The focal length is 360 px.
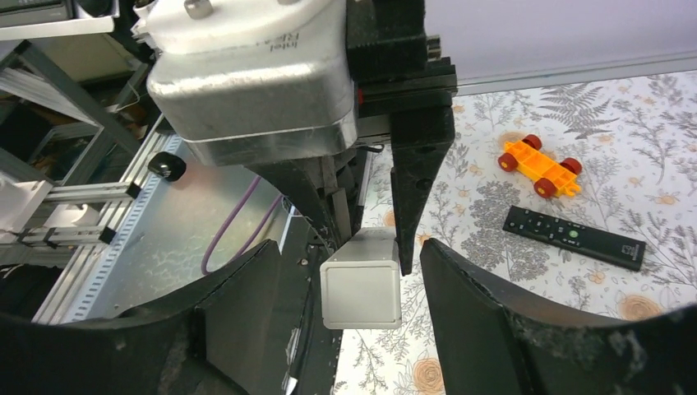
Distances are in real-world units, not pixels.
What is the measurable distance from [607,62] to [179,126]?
30.60 inches

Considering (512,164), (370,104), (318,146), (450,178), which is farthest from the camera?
(450,178)

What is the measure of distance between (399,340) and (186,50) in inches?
16.76

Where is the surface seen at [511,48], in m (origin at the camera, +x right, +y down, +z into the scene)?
(0.296, -0.284, 0.654)

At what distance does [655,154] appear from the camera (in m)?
0.474

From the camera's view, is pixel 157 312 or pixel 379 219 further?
pixel 379 219

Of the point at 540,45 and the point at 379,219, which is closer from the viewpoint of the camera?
the point at 379,219

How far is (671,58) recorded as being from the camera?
57.4 centimetres

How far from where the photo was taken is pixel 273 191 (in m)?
0.638

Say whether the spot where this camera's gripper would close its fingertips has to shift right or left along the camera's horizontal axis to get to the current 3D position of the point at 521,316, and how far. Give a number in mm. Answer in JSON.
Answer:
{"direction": "right", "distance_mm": 33}

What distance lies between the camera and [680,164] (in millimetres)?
457

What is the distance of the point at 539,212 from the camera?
476mm

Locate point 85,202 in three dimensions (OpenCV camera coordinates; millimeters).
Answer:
(-594, 3, 783)

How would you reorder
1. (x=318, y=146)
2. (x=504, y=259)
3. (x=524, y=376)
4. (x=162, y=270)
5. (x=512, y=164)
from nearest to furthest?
(x=524, y=376)
(x=318, y=146)
(x=504, y=259)
(x=512, y=164)
(x=162, y=270)

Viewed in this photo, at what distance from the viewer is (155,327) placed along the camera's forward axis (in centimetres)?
5.9

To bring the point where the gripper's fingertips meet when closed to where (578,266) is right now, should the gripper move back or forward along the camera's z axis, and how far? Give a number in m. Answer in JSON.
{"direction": "forward", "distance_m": 0.275}

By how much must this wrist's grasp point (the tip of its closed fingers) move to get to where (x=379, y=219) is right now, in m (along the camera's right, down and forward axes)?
(0.043, 0.009, 0.394)

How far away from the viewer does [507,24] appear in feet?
2.032

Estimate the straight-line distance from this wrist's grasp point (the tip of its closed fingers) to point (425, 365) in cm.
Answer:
32.7

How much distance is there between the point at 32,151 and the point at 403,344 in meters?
2.822

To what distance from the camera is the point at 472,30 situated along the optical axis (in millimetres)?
638

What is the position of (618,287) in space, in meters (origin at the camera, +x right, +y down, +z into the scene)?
(0.303, 0.098, 0.400)

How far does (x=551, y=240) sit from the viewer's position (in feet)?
1.442

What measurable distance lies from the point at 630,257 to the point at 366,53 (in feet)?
1.523

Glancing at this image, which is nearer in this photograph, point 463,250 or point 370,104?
point 370,104

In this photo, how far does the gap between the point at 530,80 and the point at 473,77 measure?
107 millimetres

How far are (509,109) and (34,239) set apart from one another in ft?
3.157
